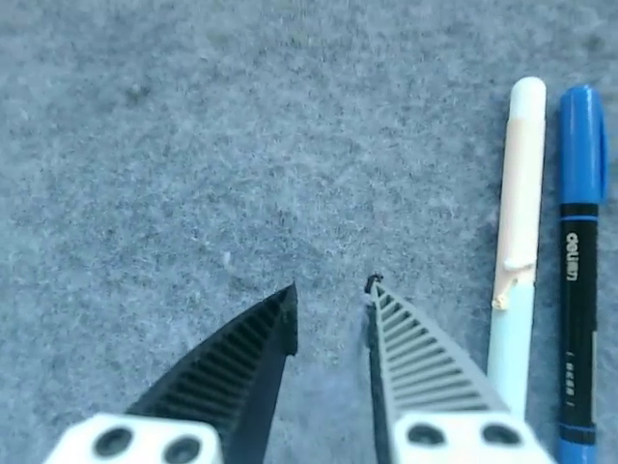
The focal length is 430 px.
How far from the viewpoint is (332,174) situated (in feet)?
0.563

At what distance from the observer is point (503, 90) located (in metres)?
0.169

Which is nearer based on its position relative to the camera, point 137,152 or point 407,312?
point 407,312

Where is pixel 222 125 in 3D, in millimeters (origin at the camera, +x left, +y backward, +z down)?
(37, -181, -44)

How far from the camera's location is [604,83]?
16.4cm

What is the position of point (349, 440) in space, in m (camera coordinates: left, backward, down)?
(-0.013, -0.154, 0.073)

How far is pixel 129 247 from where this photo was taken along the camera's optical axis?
0.177 meters

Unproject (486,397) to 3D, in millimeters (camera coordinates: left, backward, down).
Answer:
(-33, -83, 32)

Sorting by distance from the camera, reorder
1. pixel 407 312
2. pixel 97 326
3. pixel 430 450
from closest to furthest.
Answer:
pixel 430 450
pixel 407 312
pixel 97 326

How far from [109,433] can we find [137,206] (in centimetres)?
12.1

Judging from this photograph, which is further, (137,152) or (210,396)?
(137,152)

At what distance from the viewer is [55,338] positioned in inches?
6.90

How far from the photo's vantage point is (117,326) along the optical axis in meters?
0.173

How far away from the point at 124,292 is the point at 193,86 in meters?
0.090

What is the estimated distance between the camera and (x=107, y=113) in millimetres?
189

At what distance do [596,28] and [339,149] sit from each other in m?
0.110

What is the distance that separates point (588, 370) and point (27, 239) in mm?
216

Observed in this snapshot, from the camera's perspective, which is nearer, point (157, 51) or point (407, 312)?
point (407, 312)

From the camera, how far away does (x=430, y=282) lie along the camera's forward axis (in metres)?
0.160

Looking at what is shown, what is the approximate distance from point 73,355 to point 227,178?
0.303 ft

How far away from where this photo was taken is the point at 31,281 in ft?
0.593

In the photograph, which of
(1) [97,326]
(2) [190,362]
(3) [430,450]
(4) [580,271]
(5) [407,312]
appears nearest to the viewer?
(3) [430,450]

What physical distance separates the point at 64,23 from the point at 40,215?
8.9 cm
